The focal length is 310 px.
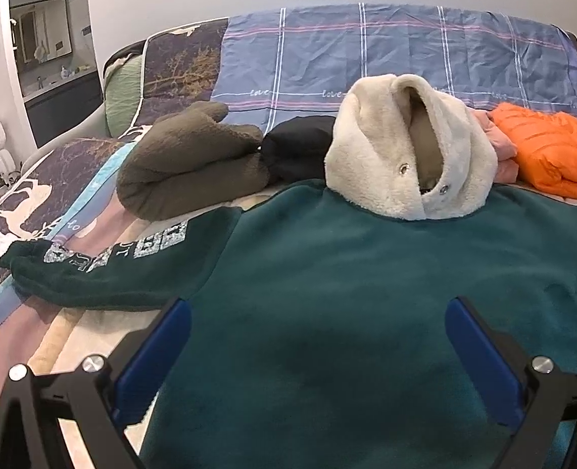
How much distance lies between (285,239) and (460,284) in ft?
0.640

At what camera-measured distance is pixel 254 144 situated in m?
0.474

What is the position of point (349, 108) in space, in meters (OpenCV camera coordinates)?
(0.090, -0.189, 0.433)

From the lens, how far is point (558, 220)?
0.950 feet

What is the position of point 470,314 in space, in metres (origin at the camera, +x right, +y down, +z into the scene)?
(0.062, 0.029, 0.093)

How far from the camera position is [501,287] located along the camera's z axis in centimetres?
24.5

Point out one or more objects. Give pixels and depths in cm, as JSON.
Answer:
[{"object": "dark green fleece hoodie", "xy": [342, 294], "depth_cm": 27.7}, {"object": "olive fleece", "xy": [190, 157], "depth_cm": 46.3}]

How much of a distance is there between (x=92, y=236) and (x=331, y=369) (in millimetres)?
475

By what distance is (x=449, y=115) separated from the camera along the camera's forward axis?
1.125 feet

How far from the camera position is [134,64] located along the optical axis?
1168 mm

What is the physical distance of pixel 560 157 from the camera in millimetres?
331

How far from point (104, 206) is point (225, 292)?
406mm

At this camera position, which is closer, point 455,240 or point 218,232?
point 455,240

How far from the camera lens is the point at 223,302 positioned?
0.284 m

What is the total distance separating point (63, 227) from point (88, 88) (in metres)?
2.653

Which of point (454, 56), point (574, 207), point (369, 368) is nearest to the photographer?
point (369, 368)

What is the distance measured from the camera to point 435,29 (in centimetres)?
87.7

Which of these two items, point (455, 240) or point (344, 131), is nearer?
point (455, 240)
